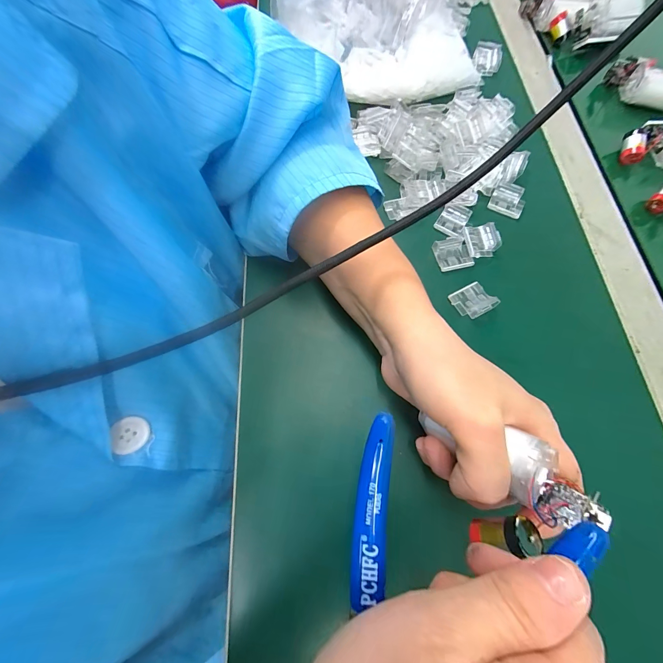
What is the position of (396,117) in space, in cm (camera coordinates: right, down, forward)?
(5.9, -19.3, 27.1)

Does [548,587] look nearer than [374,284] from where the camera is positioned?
Yes

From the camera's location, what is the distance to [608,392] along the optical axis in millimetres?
217

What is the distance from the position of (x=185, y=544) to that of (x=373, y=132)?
0.366 m

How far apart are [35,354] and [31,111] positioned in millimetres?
87

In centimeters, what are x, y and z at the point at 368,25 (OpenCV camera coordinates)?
(4.2, -35.0, 34.4)

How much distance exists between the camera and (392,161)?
27.9 centimetres

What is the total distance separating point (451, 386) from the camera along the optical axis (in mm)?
138

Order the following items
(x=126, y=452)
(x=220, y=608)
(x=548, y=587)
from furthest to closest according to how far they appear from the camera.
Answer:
(x=220, y=608), (x=126, y=452), (x=548, y=587)

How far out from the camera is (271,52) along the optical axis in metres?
0.178

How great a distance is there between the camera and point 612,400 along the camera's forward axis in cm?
21.4

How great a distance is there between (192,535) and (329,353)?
0.504 ft

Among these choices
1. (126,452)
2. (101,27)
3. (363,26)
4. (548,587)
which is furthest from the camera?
(363,26)

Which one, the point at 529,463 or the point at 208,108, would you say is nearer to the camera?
the point at 529,463

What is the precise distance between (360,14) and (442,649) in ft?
1.729

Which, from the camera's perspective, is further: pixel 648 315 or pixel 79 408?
pixel 648 315

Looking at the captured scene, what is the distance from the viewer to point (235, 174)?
0.652ft

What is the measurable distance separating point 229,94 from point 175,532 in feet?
0.842

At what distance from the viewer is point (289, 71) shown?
183mm

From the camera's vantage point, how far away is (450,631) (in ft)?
0.292

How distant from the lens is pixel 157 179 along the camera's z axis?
6.35 inches

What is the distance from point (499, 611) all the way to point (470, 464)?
0.048m

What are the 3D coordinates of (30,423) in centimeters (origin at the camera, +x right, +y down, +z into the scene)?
(-13.3, 4.1, 13.2)
